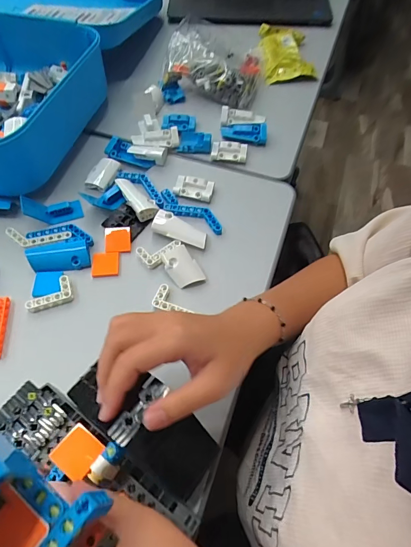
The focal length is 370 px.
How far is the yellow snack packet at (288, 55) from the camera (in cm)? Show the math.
Edges: (268, 24), (269, 85)
True size ≈ 11.0 cm
Size in pixels = √((269 − 268)² + (85 − 24)²) = 61 px
Distance = focal length × true size ÷ size in pixels = 370 × 11.0 ÷ 61 = 66.7 cm
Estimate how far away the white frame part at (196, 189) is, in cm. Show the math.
Edges: (175, 184), (213, 193)
True size ≈ 5.2 cm
Size in pixels = √((213 − 175)² + (193 − 184)²) = 39 px
Distance = focal length × true size ÷ size in pixels = 370 × 5.2 ÷ 39 = 49.3 cm
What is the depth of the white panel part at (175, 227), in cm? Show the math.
Edges: (153, 218), (206, 238)
True size ≈ 6.9 cm
Size in pixels = √((206 − 153)² + (238 − 218)²) = 57 px
Distance = focal length × true size ÷ size in pixels = 370 × 6.9 ÷ 57 = 44.8 cm
